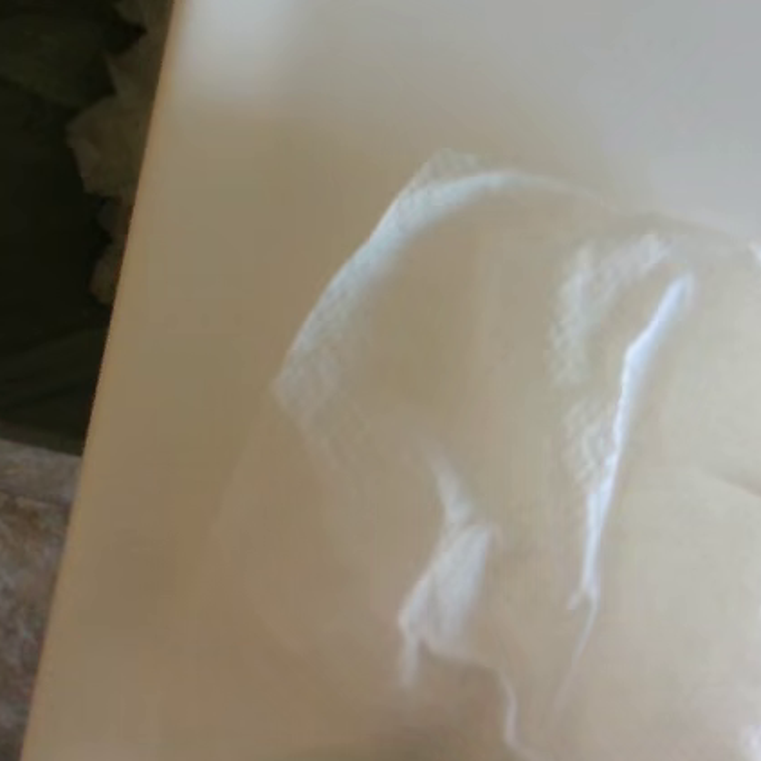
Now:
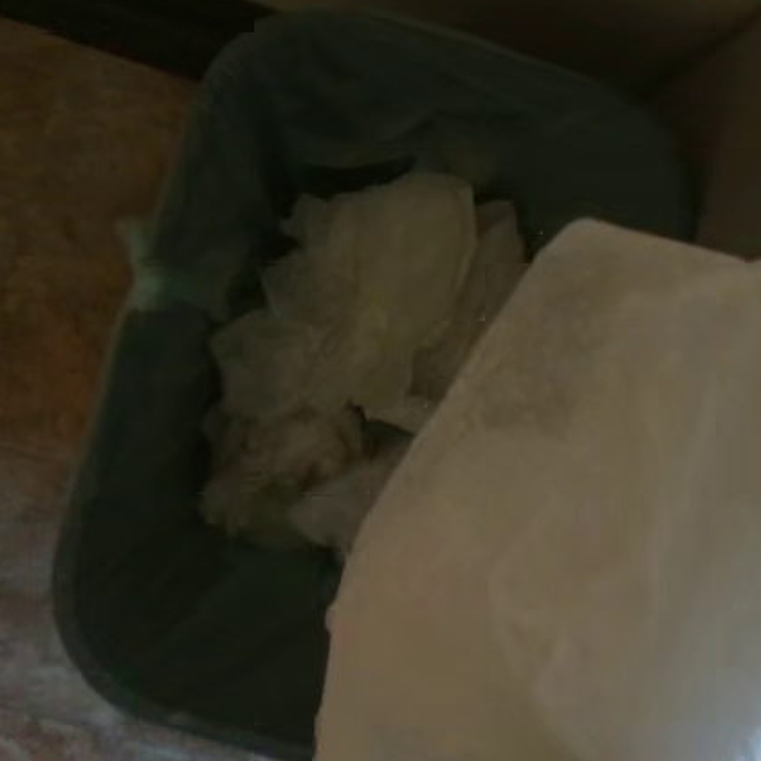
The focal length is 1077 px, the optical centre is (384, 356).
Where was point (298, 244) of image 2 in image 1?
[141, 29]
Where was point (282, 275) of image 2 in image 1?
[123, 55]
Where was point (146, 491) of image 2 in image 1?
out of view
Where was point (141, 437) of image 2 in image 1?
out of view
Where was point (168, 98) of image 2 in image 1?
out of view
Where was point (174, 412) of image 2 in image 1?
[14, 183]
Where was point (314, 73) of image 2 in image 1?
out of view
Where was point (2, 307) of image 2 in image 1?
out of view
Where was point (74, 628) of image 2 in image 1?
out of view
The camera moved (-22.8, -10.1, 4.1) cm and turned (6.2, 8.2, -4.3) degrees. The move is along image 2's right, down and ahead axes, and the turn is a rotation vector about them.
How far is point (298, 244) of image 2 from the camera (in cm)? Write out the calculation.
Same point in image 1: (141, 29)
Lens distortion: small
With the camera's turn undone = (141, 29) rotated by (-6.2, -8.2, 4.3) degrees = (4, 119)
Shift in x = 4 - 298 = -294 px
Pixels from centre = 4 - 384 = -380 px
Depth = (focal length · move right - pixels from centre · move ahead) / shift = (1077 · (-22.8) - (-380) · 4.1) / (-294) = (-24555.6 - (-1558)) / (-294) = -22997.6 / (-294) = 78.2 cm
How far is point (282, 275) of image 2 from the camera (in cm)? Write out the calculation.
Same point in image 1: (123, 55)
Lens distortion: small
With the camera's turn undone = (123, 55) rotated by (-6.2, -8.2, 4.3) degrees = (-18, 142)
Shift in x = -18 - 282 = -300 px
Pixels from centre = -18 - 384 = -402 px
Depth = (focal length · move right - pixels from centre · move ahead) / shift = (1077 · (-22.8) - (-402) · 4.1) / (-300) = (-24555.6 - (-1648.2)) / (-300) = -22907.4 / (-300) = 76.4 cm
